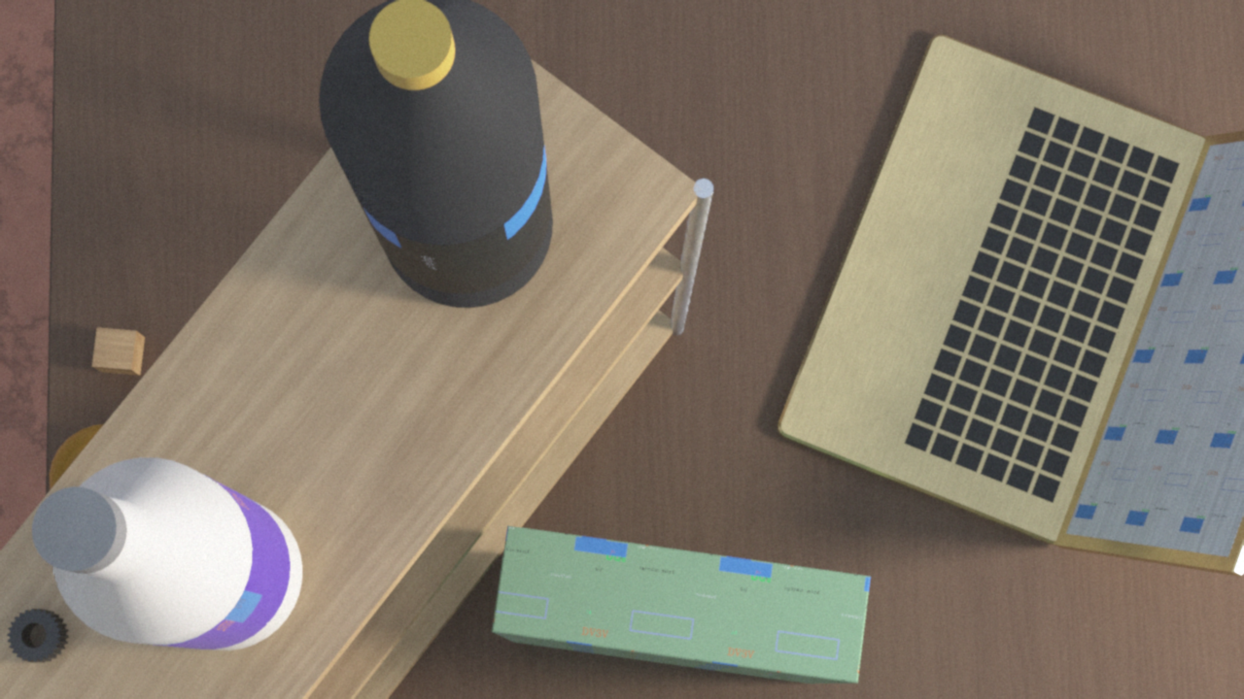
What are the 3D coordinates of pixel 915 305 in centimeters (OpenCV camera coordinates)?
(20.8, -3.1, 149.1)

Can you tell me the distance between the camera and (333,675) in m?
1.24

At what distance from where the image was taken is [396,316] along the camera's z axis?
3.498 feet

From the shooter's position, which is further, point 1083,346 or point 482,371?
point 1083,346

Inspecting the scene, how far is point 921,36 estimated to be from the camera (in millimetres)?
1535

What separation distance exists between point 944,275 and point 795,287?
0.11m

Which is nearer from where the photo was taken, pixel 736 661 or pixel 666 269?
pixel 736 661

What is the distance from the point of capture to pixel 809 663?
1.18m

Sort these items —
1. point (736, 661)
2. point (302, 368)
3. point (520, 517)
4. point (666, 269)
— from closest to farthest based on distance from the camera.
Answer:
point (302, 368) < point (736, 661) < point (666, 269) < point (520, 517)

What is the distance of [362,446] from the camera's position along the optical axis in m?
1.06

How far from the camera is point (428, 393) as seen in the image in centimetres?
106.0

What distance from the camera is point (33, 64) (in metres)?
2.29

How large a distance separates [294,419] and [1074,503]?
63.3 cm

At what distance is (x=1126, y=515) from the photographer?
140.4 cm

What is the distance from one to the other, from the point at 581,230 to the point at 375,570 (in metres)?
0.20

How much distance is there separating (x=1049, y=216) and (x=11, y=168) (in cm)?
123.4

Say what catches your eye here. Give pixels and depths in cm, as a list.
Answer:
- gear [24, 632]: 102.9 cm
- bottle [169, 557]: 81.9 cm

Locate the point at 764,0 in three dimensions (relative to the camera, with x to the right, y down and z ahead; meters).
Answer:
(0.104, -0.255, 1.538)
